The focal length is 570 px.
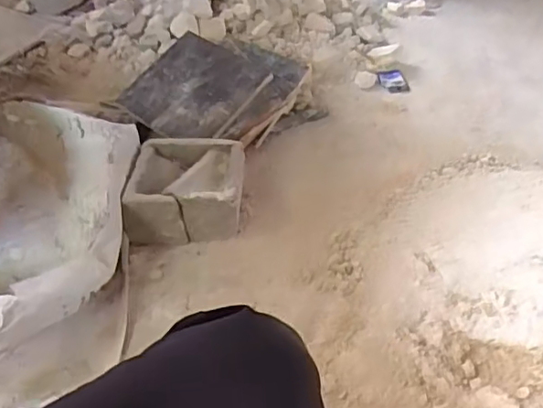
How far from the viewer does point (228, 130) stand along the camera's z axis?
3.792ft

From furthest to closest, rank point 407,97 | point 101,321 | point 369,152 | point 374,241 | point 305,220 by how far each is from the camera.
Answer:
point 407,97 > point 369,152 > point 305,220 > point 374,241 > point 101,321

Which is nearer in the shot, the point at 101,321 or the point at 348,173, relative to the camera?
the point at 101,321

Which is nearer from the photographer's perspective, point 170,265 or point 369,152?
point 170,265

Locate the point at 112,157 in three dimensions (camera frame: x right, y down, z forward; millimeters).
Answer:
(-270, -80, 1000)

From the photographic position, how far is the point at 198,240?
3.309 ft

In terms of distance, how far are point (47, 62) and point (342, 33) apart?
0.777 meters

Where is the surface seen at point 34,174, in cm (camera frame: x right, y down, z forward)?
(-40.4, -5.2, 101.3)

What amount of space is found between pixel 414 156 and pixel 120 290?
688 mm

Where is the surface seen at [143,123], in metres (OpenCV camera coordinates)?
(-0.253, -0.161, 1.150)

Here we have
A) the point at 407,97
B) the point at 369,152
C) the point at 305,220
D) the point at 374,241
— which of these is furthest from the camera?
the point at 407,97

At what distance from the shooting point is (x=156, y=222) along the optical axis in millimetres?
979

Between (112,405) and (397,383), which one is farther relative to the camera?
(397,383)

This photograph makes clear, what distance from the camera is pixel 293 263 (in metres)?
0.996

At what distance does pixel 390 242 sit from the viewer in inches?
38.57

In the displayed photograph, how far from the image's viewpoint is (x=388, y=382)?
81.7cm

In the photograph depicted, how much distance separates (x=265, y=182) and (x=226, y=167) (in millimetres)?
98

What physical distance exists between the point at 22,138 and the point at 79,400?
787 millimetres

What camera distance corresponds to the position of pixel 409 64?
61.27 inches

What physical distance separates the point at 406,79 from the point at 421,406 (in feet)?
3.203

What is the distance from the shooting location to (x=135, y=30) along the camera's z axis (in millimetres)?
1384

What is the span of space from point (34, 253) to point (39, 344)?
13.2 centimetres

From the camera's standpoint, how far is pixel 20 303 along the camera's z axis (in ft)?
2.520
